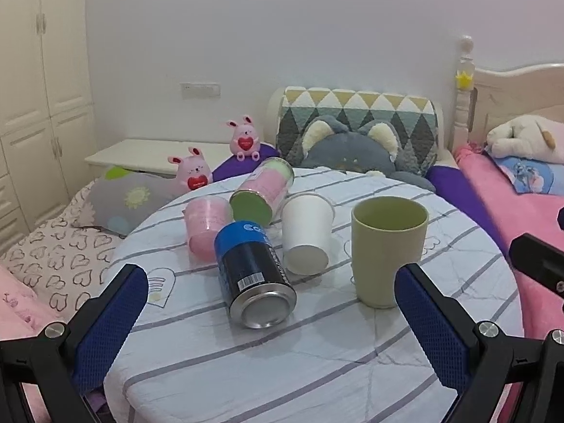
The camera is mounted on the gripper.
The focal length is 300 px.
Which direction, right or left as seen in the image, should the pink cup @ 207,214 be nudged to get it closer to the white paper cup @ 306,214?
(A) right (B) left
(A) right
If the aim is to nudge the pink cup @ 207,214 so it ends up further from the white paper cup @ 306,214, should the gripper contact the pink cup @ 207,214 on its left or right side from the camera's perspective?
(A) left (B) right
(B) right
